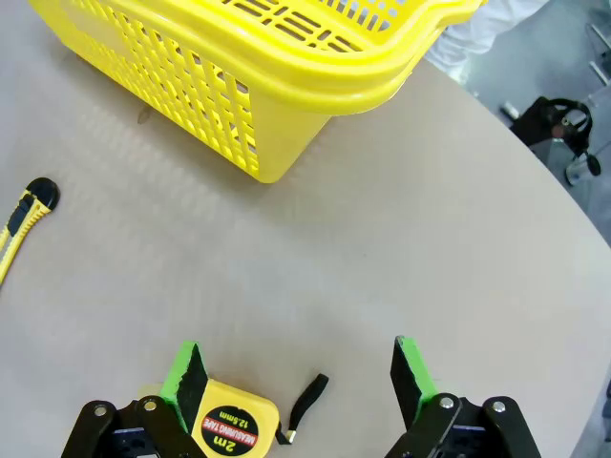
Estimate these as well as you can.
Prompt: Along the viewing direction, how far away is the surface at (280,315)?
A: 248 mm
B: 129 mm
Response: A: 248 mm

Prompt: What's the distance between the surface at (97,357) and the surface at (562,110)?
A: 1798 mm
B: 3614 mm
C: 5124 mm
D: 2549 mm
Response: A: 1798 mm

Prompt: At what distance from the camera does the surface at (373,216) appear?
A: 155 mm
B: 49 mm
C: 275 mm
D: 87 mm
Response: C: 275 mm

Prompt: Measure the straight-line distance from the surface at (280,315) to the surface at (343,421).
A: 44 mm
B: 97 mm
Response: B: 97 mm

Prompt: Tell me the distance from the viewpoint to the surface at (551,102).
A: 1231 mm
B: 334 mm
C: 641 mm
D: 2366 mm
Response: A: 1231 mm

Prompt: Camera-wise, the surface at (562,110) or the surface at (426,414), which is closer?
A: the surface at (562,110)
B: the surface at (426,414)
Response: B: the surface at (426,414)

